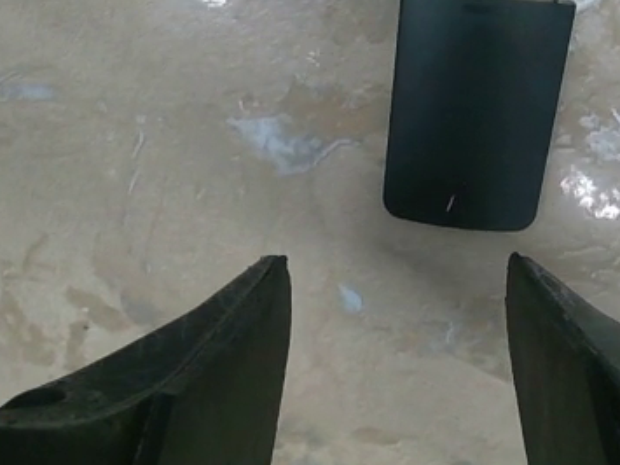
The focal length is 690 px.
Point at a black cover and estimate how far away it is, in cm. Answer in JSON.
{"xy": [477, 105], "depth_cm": 15.8}
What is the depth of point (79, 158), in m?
0.176
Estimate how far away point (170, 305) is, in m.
0.193
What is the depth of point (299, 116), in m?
0.167
